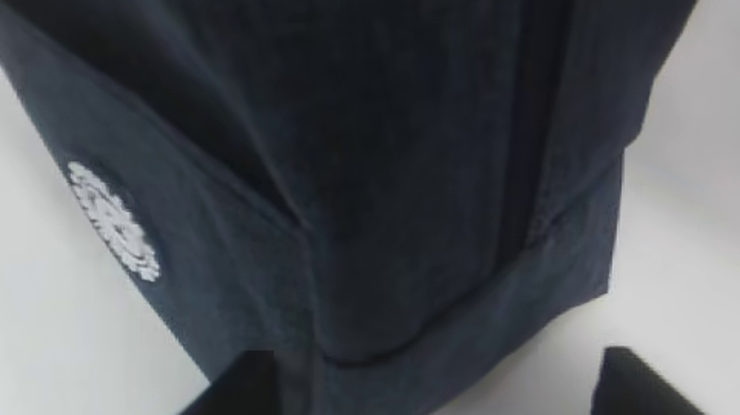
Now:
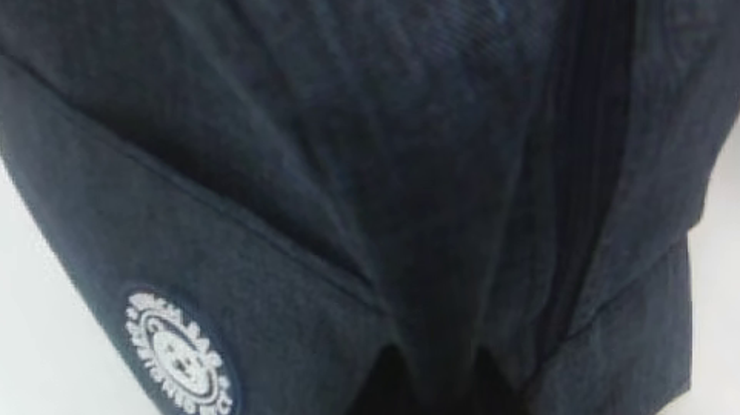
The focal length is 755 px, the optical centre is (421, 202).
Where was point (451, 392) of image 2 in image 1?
on the gripper
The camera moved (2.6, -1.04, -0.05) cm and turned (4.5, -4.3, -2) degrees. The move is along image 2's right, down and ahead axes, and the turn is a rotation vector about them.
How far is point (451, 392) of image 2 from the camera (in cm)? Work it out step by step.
In image 1: it moves with the camera, so can't triangulate
Depth ≈ 9.9 cm
